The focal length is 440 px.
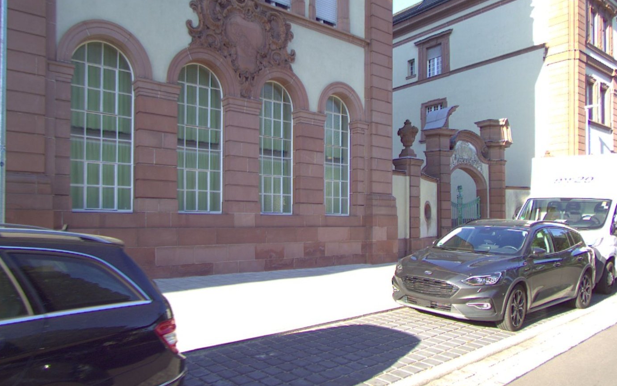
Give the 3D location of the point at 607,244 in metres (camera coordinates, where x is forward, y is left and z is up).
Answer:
(9.87, -6.14, -1.05)

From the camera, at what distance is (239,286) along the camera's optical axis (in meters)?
8.63

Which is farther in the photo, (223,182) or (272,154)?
(272,154)

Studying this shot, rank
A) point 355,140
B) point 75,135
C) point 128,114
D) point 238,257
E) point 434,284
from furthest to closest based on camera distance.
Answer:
1. point 355,140
2. point 238,257
3. point 128,114
4. point 75,135
5. point 434,284

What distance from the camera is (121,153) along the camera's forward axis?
31.9 ft

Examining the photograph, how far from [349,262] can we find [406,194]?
4.01m

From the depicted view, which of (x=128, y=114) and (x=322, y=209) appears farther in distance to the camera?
(x=322, y=209)

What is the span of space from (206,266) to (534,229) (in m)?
6.63

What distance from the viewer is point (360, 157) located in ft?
45.6

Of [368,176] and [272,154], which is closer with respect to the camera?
[272,154]

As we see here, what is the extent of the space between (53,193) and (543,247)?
8.47 metres

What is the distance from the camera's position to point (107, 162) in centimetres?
950

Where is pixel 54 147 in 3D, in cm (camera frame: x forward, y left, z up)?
(813, 493, 86)

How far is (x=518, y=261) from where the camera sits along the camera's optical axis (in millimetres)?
6608

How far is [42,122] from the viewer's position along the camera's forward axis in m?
7.92

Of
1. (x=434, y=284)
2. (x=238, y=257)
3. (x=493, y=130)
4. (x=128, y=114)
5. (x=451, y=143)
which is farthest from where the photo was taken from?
(x=493, y=130)

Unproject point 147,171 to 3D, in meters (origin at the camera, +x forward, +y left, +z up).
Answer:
(9.37, 3.53, 0.46)

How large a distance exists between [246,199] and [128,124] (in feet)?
10.8

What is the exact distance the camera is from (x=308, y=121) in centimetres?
1259

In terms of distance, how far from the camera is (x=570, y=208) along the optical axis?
11.8m

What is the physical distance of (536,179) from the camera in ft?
39.1

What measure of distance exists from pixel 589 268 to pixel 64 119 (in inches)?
395

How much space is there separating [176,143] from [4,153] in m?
3.56
